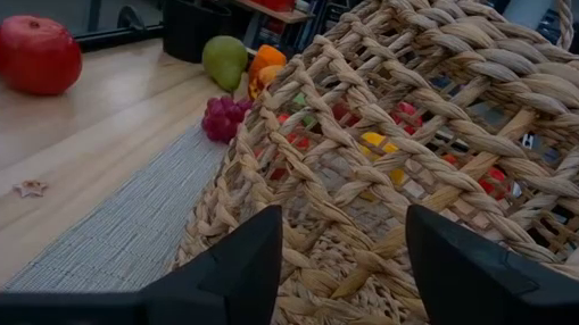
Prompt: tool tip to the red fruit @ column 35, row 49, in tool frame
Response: 11.7 inches to the left, 1.3 inches up, 11.4 inches forward.

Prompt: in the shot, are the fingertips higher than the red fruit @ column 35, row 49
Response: No.

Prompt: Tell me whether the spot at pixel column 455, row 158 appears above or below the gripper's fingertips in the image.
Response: Above.

